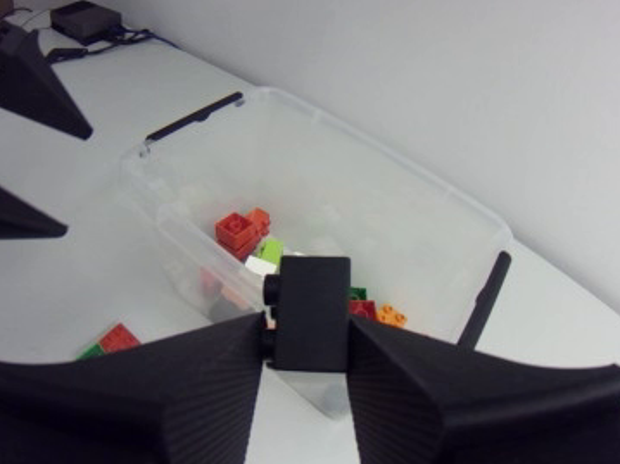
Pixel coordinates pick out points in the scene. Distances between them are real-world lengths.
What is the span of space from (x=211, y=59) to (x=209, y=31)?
0.208 feet

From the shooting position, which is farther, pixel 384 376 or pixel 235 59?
pixel 235 59

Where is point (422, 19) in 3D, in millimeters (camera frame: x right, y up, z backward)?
(158, 296, -477)

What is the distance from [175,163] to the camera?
0.33 meters

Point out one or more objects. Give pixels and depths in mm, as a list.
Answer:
- black brick (311, 297): 101 mm
- container (342, 142): 355 mm

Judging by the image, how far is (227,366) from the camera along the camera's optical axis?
6.8 centimetres

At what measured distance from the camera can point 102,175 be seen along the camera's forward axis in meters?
0.50

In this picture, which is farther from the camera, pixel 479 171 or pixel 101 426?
pixel 479 171

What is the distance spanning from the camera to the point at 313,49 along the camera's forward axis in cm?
60.9

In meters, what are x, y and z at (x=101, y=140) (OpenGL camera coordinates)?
(-0.330, 0.142, -0.546)

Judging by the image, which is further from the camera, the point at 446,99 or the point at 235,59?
the point at 235,59

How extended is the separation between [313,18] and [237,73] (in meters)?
0.23

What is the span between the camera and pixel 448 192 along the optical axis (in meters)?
0.32

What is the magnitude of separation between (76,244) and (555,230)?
0.67 meters

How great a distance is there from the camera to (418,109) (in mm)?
562

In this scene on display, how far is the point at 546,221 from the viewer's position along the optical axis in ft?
1.73

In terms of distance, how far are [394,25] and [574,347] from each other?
52.7cm

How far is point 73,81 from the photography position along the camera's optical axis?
0.65 metres
